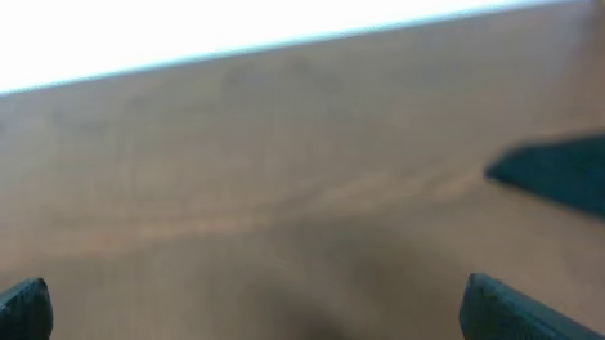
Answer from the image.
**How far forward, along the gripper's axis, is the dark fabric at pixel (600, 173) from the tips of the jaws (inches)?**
9.5 inches from the fingertips.

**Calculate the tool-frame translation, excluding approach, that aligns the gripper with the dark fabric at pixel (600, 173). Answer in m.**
To center the dark fabric at pixel (600, 173) on the tool axis, the gripper moves 0.292 meters to the right and 0.085 meters down.

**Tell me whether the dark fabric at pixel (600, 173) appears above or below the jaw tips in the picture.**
In the picture, the dark fabric at pixel (600, 173) is above the jaw tips.

